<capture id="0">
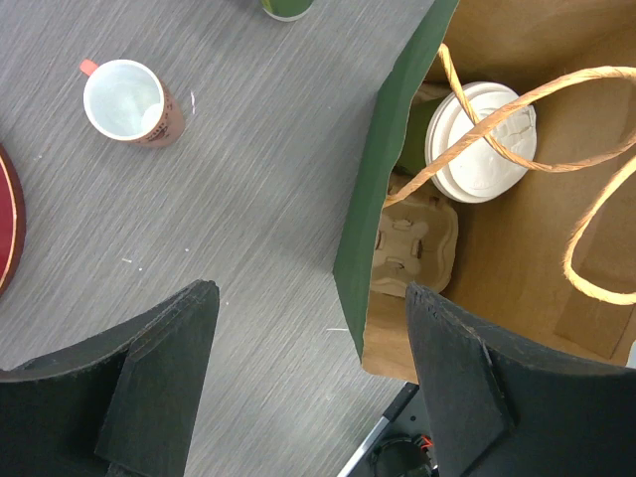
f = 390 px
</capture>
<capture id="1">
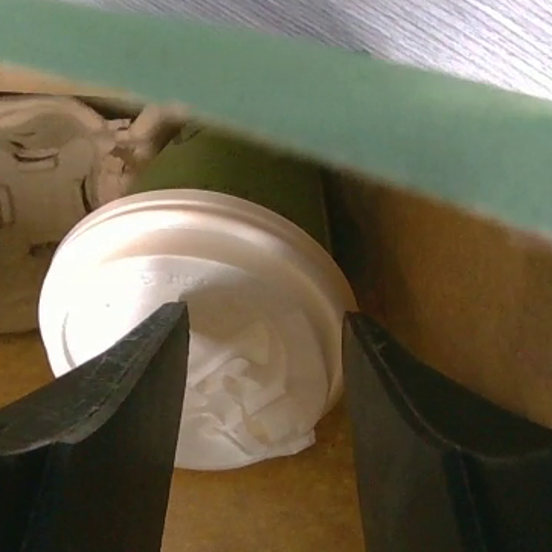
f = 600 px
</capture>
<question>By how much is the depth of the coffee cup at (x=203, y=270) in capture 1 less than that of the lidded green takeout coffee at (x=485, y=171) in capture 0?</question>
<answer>14.5 cm</answer>
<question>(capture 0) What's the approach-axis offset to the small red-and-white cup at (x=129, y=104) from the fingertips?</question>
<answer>26.8 cm</answer>
